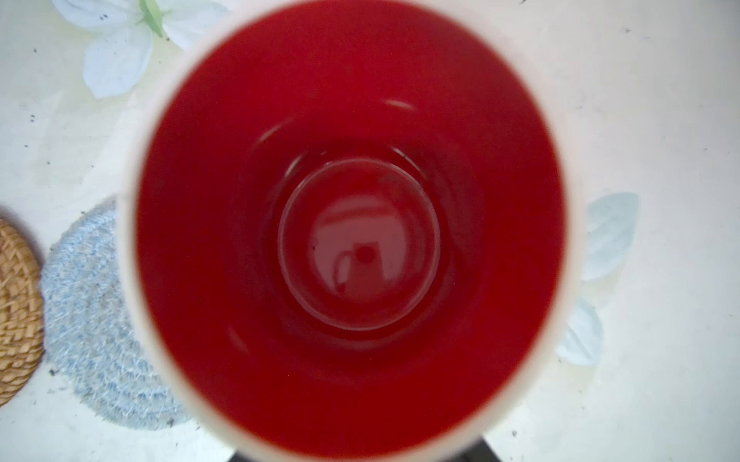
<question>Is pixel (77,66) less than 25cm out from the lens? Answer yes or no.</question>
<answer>yes</answer>
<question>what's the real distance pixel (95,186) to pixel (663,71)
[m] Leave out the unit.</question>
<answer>0.304</answer>
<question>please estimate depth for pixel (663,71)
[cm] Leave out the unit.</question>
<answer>13.6</answer>
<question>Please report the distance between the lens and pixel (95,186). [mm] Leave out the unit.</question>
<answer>137</answer>
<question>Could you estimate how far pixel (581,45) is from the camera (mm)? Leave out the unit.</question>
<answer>137</answer>
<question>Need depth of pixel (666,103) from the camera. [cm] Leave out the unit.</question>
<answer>13.5</answer>
